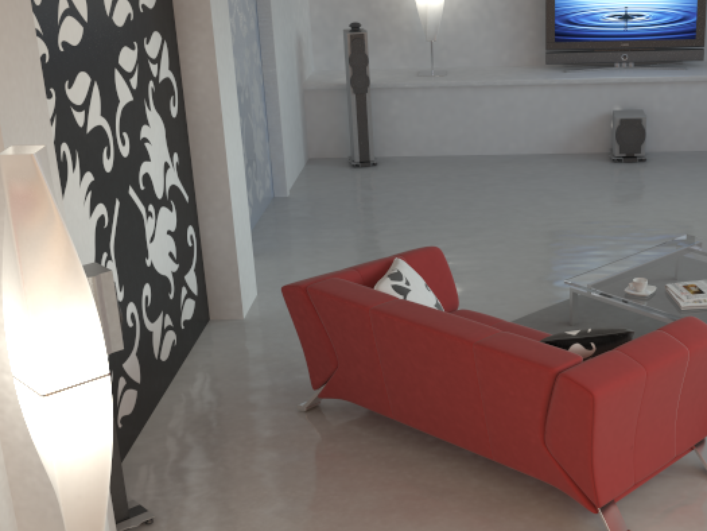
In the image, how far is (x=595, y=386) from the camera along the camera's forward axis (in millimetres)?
4321

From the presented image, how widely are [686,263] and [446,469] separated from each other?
2.25 metres

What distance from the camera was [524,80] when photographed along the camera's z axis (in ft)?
32.9

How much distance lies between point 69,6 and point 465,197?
182 inches

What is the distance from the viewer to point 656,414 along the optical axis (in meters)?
4.70

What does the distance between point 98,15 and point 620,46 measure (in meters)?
5.98

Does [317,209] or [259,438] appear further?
[317,209]

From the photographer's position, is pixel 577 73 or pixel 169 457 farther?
pixel 577 73

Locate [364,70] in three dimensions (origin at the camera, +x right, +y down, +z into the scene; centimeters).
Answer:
(10, -159, 988)

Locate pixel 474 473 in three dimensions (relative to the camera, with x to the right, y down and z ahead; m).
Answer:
(0.53, 0.91, 5.17)

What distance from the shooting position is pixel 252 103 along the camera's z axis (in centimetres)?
876

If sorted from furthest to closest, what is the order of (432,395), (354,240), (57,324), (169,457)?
(354,240) > (169,457) > (432,395) > (57,324)

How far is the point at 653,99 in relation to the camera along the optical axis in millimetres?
9980

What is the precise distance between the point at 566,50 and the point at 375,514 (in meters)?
6.59

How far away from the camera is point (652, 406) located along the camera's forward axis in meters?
4.65

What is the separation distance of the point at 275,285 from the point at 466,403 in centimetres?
289

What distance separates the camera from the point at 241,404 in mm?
5973

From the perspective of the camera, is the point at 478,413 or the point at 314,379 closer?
the point at 478,413

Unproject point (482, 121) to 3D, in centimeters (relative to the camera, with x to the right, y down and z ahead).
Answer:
(111, -123, 1023)

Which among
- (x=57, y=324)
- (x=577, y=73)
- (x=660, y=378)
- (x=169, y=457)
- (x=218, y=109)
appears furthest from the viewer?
(x=577, y=73)

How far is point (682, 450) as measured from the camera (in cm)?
493

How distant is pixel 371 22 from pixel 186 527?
6.64 meters

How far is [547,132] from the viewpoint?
10194mm
